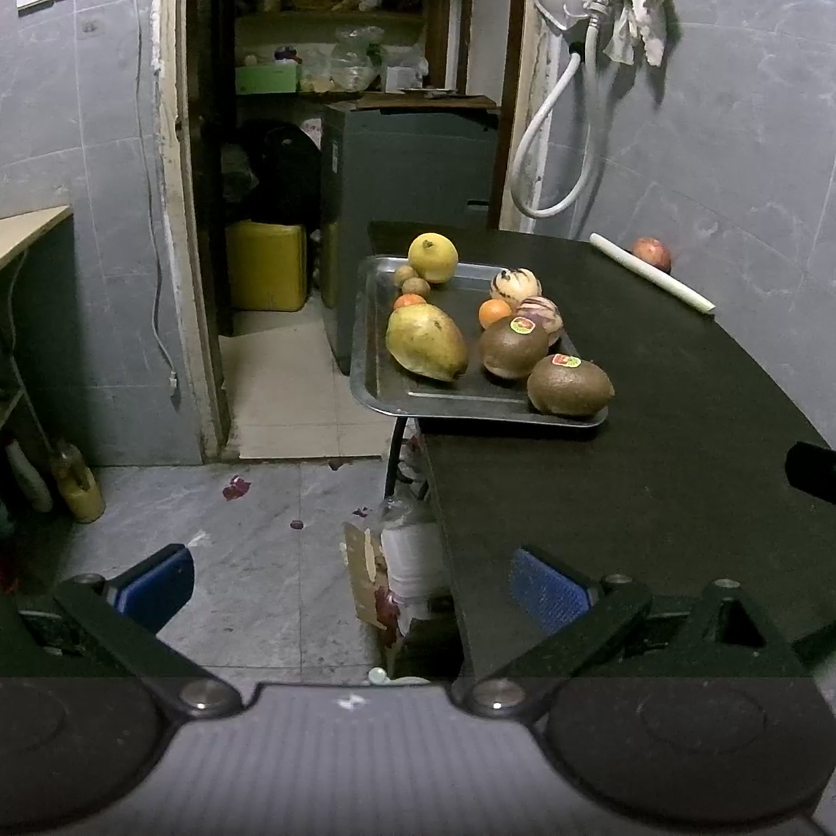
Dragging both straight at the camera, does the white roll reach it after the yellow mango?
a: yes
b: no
a
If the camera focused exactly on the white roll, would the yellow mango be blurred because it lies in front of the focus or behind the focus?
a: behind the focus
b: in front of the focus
b
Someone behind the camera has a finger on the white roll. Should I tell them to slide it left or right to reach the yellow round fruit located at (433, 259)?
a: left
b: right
a
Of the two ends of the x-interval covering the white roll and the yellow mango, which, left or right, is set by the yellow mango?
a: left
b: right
a
